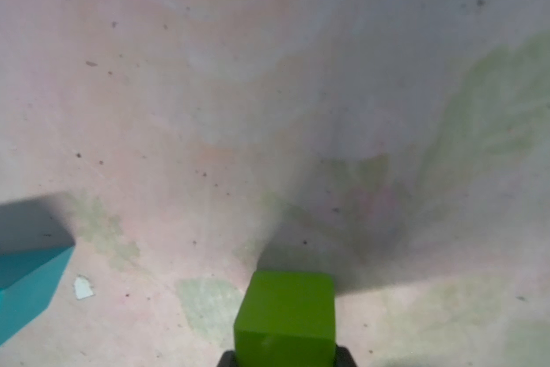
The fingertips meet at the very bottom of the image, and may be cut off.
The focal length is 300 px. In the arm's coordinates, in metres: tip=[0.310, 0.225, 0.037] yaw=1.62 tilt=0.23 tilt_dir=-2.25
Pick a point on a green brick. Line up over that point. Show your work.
Green brick: pixel (285, 326)
Spot straight below the gripper: (278, 357)
Gap right in the picture ≈ 0.003 m
Gap up in the picture ≈ 0.016 m
Picture right, in the arm's axes = (cos(yaw), sin(yaw)) = (cos(1.62), sin(1.62)) = (-0.049, 0.999)
Picture up, in the arm's axes = (-sin(yaw), cos(yaw)) = (-0.999, -0.049)
Move = gap right × picture right + gap up × picture up = 0.003 × (-0.049, 0.999) + 0.016 × (-0.999, -0.049) = (-0.016, 0.002) m
New position = tip + move = (0.310, 0.225) + (-0.016, 0.002) = (0.294, 0.227) m
Length of the move = √((-0.016)² + 0.002²) = 0.016 m
Lined up to begin with (within 0.02 m)? 0.016 < 0.02, so yes
